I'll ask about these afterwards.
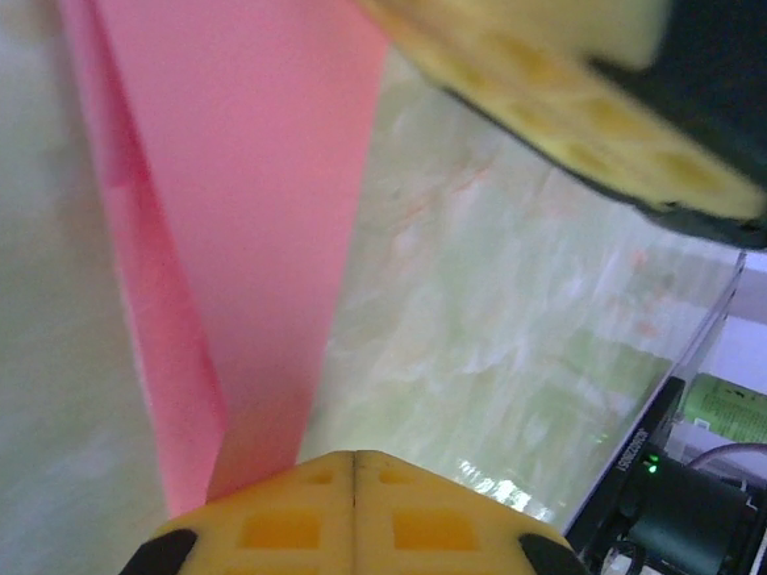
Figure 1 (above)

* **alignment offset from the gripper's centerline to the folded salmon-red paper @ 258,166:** left by 0.013 meters, then up by 0.053 meters
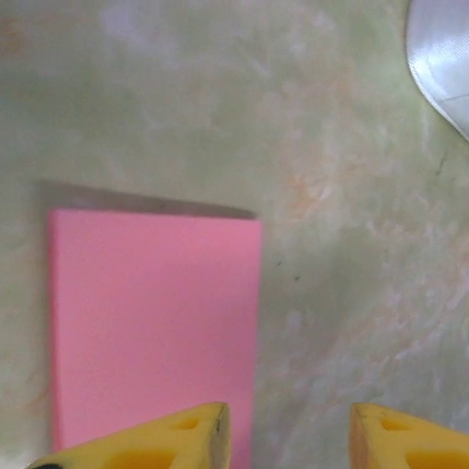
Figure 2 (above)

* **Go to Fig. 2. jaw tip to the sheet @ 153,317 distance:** 0.108 meters
